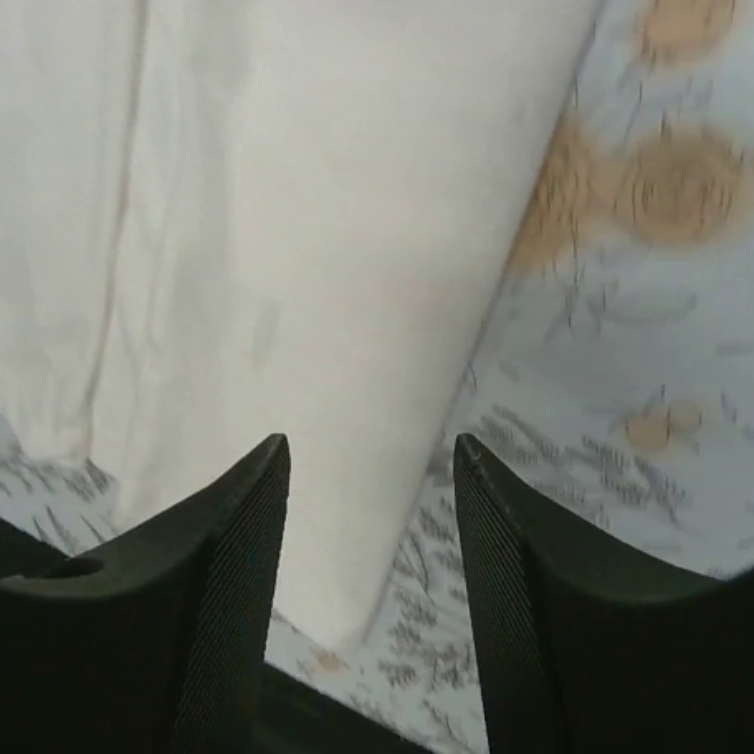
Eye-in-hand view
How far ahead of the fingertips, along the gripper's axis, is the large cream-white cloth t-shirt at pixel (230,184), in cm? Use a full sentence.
The along-axis distance from the fingertips to the large cream-white cloth t-shirt at pixel (230,184) works out to 10.6cm.
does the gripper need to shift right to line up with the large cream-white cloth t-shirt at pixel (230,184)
nope
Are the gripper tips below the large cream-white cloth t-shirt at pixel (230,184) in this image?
Yep.
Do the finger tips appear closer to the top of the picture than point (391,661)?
Yep.
